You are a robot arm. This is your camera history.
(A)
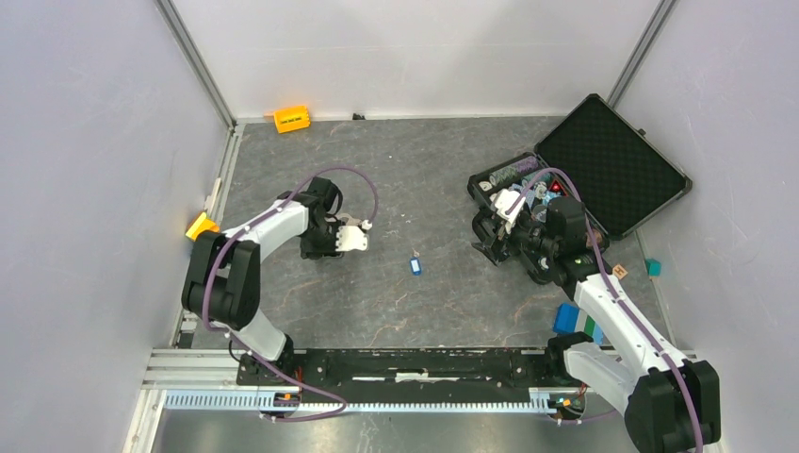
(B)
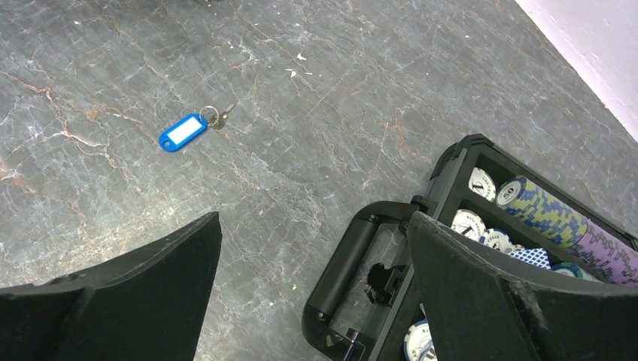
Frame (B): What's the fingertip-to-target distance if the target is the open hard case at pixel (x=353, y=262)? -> 14.0 cm
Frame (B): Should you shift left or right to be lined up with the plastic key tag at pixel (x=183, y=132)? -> left
